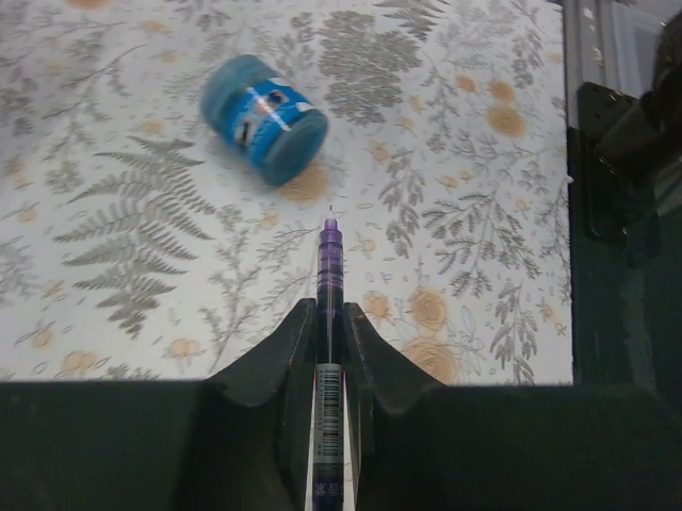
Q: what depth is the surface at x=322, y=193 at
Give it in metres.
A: I'd estimate 0.329 metres.
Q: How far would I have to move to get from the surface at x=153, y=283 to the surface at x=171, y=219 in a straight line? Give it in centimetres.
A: 4.9 centimetres or so.
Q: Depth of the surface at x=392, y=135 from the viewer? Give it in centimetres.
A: 36.9 centimetres or so.
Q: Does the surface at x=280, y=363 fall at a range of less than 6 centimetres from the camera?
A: No.
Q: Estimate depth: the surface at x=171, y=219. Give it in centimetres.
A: Roughly 29.6 centimetres.
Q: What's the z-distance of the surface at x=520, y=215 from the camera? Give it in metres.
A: It's roughly 0.357 metres from the lens.
